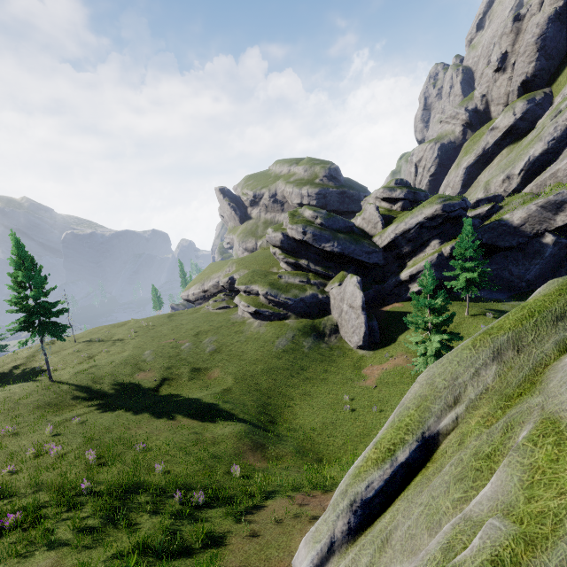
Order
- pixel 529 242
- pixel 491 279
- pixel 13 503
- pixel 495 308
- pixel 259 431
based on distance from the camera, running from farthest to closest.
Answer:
pixel 491 279, pixel 529 242, pixel 495 308, pixel 259 431, pixel 13 503

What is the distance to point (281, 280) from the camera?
143 feet

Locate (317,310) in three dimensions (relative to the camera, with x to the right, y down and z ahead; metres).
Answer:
(4.99, 3.96, 41.50)

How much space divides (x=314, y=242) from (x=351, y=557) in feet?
127

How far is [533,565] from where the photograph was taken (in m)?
2.53

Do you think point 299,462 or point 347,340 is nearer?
point 299,462

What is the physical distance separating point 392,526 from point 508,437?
79.5 inches

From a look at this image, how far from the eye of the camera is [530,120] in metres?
56.4

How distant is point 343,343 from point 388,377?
9.21 metres

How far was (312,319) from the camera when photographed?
39938mm

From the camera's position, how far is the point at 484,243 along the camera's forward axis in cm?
3800

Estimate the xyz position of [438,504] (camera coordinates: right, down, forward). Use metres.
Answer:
(2.01, 2.88, 3.69)

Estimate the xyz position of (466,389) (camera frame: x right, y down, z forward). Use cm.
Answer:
(292, 169, 452)

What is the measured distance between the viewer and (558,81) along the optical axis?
185 ft

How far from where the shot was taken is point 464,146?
218 ft

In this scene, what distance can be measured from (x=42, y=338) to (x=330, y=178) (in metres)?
60.7

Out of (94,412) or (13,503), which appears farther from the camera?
(94,412)

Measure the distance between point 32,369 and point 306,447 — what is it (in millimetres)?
36960

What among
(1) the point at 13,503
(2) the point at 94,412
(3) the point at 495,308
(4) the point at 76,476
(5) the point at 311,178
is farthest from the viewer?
(5) the point at 311,178

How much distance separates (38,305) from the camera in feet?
91.1

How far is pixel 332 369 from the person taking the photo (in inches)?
1259

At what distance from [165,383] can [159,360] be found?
4749 millimetres

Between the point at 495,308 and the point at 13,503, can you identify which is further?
the point at 495,308
